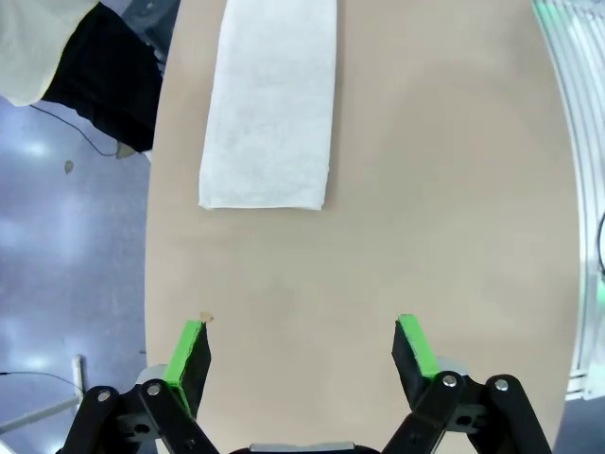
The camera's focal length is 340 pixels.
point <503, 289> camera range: 36.1 cm.
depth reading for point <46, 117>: 171.2 cm.
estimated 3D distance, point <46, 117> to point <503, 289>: 248.1 cm.
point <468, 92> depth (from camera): 38.4 cm.
